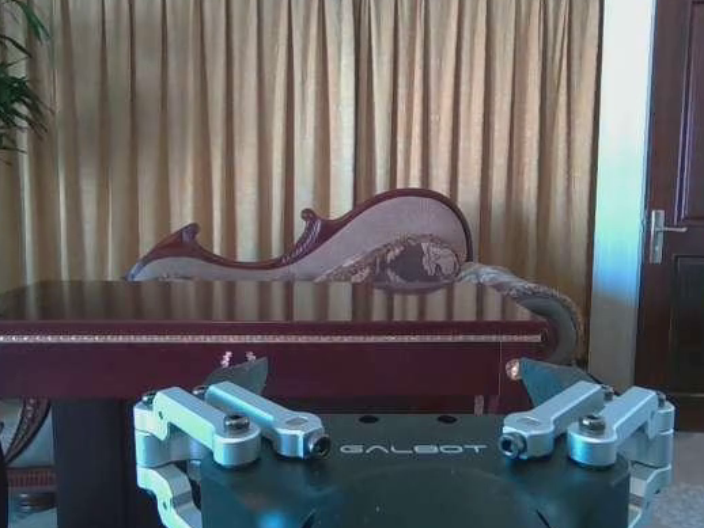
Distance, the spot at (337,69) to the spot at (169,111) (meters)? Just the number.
0.99
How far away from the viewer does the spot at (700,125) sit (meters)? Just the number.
2.19
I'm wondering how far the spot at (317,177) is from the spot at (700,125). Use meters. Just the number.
1.91
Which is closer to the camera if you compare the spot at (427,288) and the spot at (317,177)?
spot at (427,288)
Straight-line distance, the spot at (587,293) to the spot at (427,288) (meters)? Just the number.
2.30
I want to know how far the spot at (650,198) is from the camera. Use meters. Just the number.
2.27
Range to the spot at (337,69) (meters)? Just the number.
3.00
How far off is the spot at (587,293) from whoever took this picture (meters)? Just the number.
3.24
